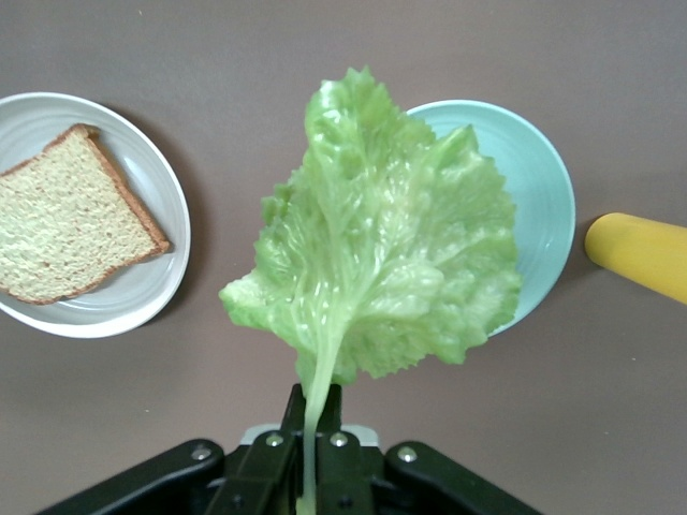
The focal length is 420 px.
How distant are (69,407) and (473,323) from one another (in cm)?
42.8

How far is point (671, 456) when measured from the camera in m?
0.420

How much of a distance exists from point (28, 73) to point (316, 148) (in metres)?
0.324

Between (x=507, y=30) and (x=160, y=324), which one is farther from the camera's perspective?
(x=160, y=324)

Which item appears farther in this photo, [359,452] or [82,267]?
[82,267]

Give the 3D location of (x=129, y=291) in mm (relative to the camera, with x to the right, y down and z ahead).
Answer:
(-193, 28, 368)

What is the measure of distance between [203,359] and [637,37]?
0.456 meters

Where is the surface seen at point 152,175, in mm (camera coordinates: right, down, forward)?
(-156, -68, 334)

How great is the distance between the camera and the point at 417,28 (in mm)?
319

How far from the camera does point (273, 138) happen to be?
34.0 cm

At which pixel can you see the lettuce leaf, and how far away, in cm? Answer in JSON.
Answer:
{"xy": [376, 237], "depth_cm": 14.1}

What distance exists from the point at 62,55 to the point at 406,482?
0.388 m

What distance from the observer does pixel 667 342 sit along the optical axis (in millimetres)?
388

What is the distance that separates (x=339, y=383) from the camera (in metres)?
0.152

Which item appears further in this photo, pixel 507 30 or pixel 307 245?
pixel 507 30

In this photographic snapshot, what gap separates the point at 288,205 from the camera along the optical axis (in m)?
0.150

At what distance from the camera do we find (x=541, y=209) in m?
0.342

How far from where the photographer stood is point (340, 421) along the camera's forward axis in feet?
0.442
